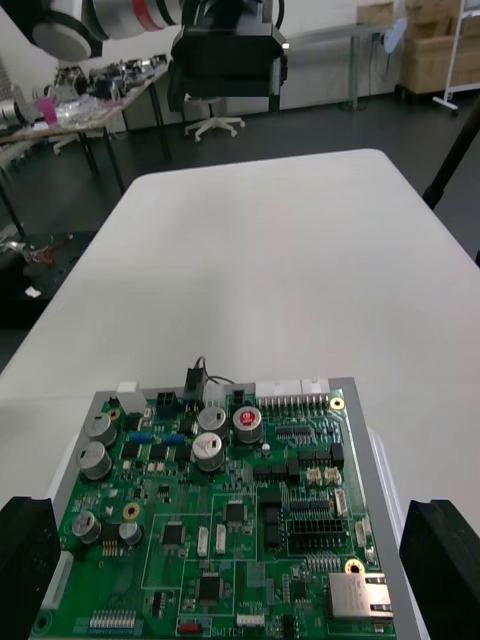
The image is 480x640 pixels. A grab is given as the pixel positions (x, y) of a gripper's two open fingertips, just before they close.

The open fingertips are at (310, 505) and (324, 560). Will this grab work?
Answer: Yes

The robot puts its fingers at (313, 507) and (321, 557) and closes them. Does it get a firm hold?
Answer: Yes

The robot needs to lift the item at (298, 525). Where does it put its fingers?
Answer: [[319, 511], [321, 554]]

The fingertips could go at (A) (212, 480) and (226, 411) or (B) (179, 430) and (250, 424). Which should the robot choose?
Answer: A

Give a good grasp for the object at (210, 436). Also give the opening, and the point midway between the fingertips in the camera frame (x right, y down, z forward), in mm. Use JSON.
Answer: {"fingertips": [[202, 496], [222, 398]], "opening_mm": 69, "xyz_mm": [-13, 76, 246]}

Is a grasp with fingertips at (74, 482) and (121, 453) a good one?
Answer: Yes

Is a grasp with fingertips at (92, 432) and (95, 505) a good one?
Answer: No

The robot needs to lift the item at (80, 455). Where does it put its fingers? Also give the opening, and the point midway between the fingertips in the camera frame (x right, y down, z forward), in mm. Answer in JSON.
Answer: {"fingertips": [[63, 470], [133, 455]], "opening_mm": 45, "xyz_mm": [-85, 89, 245]}

